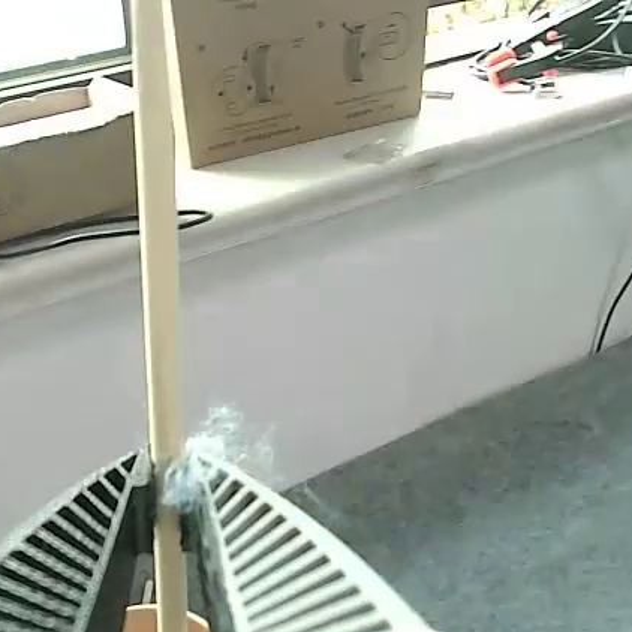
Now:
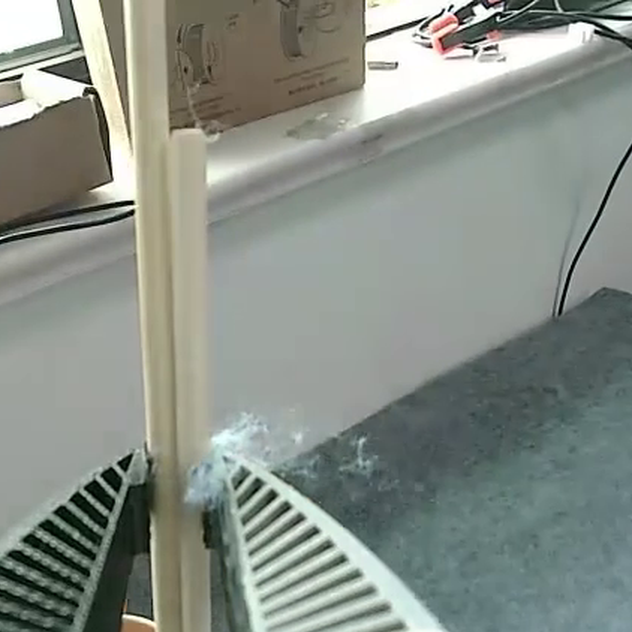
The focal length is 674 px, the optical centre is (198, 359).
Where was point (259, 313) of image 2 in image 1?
[302, 328]
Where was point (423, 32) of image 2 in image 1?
[479, 64]
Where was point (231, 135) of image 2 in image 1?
[290, 153]
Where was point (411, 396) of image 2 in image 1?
[444, 422]
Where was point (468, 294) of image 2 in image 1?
[508, 324]
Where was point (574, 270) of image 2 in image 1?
[615, 309]
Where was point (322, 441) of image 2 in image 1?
[351, 458]
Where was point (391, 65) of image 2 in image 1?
[447, 95]
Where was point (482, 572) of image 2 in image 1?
[509, 601]
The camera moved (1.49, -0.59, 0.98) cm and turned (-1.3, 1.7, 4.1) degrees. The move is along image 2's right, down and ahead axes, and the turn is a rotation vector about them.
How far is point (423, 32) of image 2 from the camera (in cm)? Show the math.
Match in image 1: (479, 64)
Lens distortion: small
Corrected for the turn = (479, 64) rotated by (1.3, -1.7, -4.1) degrees = (436, 30)
Parallax in x = 436 − 423 = 13 px
Pixels from centre = 436 − 198 = 238 px
Depth = (focal length × move right − pixels from centre × move ahead) / parallax = (674 × 1.49 − 238 × 0.98) / 13 = (1004.26 − 233.24) / 13 = 771.02 / 13 = 59.3 cm
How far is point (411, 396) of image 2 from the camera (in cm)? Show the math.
Match in image 1: (444, 422)
Lens distortion: small
Corrected for the turn = (444, 422) rotated by (1.3, -1.7, -4.1) degrees = (424, 389)
Parallax in x = 424 − 411 = 13 px
Pixels from centre = 424 − 198 = 226 px
Depth = (focal length × move right − pixels from centre × move ahead) / parallax = (674 × 1.49 − 226 × 0.98) / 13 = (1004.26 − 221.48) / 13 = 782.78 / 13 = 60.2 cm
